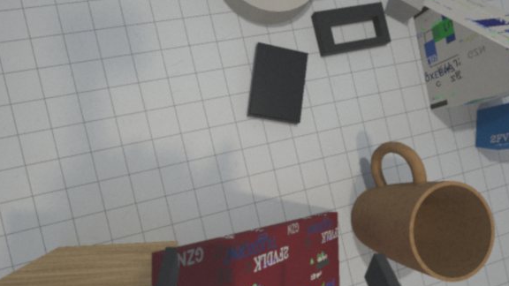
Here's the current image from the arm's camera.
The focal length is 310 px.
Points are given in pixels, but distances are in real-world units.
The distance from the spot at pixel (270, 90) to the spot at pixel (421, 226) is 201 mm.
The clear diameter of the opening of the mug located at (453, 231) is 70 mm.
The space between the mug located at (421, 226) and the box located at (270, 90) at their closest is 73 mm.
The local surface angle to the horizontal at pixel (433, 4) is 43°.
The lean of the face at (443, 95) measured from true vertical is 0°.
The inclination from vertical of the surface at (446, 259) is 1°.
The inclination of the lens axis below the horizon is 74°.
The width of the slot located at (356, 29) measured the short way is 22 mm.
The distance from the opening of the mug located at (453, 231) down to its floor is 80 mm.
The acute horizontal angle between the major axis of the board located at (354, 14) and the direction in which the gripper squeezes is 16°.
